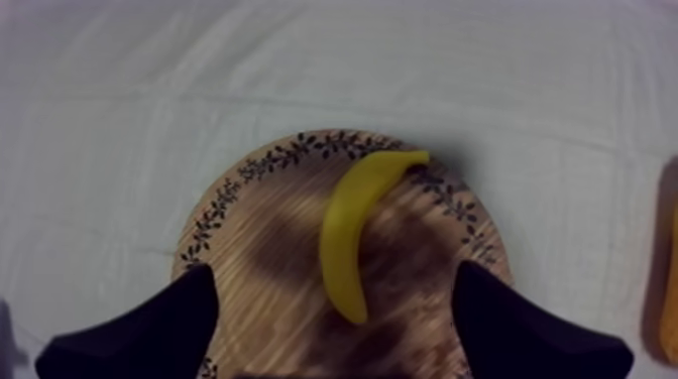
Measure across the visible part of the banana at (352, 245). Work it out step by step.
Real span ≈ 12.8 cm
Edges: (332, 300), (390, 150)
Span in the image = √((390 - 332)² + (300 - 150)²) = 161 px
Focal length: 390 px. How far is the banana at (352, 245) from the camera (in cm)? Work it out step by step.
Distance from the camera = focal length × real span / span in the image = 390 × 12.8 / 161 = 31.0 cm
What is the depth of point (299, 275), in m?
0.33
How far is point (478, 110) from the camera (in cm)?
33.6
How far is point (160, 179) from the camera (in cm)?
36.3
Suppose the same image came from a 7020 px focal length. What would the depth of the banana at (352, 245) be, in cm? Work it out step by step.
Distance from the camera = focal length × real span / span in the image = 7020 × 12.8 / 161 = 558.1 cm
